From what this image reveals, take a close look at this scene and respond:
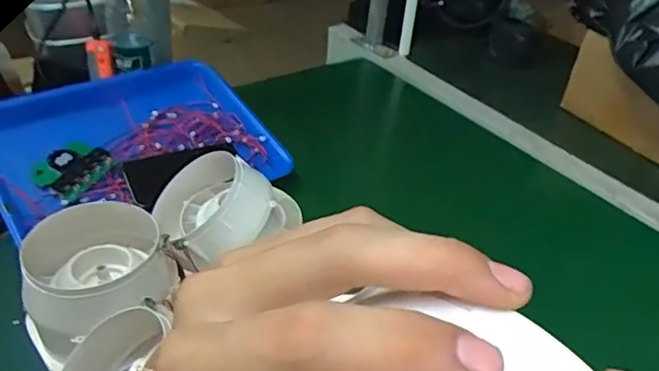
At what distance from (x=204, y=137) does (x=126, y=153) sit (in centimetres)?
9.9

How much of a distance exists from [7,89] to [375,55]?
61.9 cm

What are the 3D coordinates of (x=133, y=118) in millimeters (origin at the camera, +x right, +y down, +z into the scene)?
(-262, -90, 733)

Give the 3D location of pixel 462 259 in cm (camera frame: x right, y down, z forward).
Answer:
(3.4, 1.9, 14.2)

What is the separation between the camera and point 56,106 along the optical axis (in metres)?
0.691

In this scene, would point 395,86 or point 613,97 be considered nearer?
point 613,97

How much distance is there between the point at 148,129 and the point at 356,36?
0.540 meters

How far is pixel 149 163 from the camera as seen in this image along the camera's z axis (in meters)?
0.686

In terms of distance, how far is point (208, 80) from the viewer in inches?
29.46

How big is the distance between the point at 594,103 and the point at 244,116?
0.533m

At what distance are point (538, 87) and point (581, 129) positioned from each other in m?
0.206

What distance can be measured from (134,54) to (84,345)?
42.0 cm

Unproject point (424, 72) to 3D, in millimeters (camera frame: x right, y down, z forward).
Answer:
(183, -218, 1059)

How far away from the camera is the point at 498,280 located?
141 millimetres

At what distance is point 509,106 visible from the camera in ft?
3.525

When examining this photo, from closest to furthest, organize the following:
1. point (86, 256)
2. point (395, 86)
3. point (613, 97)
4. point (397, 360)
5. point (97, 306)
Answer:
point (397, 360)
point (97, 306)
point (86, 256)
point (613, 97)
point (395, 86)

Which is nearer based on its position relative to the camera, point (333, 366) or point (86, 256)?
point (333, 366)

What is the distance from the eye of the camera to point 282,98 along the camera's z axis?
40.72 inches

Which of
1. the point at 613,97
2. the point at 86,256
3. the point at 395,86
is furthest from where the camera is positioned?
the point at 395,86

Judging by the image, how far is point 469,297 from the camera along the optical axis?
14.3 centimetres

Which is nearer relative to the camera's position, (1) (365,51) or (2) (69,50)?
(2) (69,50)

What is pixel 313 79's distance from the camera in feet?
3.337

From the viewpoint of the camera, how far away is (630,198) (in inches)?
28.40
